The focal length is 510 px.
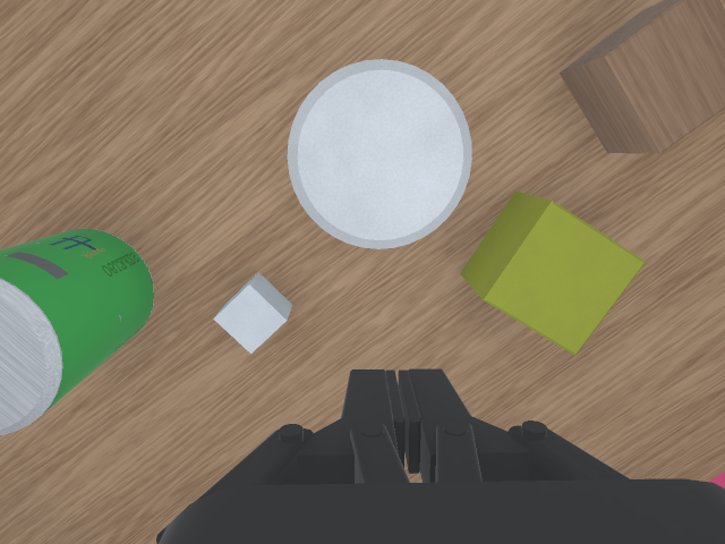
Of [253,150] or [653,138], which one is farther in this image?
[253,150]

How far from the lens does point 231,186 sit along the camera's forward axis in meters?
0.298

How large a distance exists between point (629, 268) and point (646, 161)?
0.281 feet

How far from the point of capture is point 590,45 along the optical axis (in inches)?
11.18

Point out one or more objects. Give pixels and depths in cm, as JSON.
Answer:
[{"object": "block", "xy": [549, 270], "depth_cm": 25.3}, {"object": "cube", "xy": [254, 313], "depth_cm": 28.6}, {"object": "can", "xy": [380, 154], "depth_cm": 17.6}]

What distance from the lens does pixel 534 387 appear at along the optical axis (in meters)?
0.333

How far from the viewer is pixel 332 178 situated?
0.583 ft

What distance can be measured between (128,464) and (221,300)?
0.133 metres

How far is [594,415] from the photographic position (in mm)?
339

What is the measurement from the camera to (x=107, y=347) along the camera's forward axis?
253 millimetres

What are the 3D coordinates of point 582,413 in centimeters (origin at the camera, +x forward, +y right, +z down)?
(33.8, 14.7, 9.4)

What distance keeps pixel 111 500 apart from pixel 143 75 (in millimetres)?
277

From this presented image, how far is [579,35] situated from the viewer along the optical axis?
28.3 centimetres

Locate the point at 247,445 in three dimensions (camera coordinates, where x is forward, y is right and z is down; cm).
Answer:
(33.8, -7.7, 11.6)

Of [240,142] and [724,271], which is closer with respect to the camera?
[240,142]

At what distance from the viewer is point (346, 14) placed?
0.277 metres

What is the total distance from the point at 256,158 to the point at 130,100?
0.076 meters

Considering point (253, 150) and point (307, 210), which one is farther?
point (253, 150)
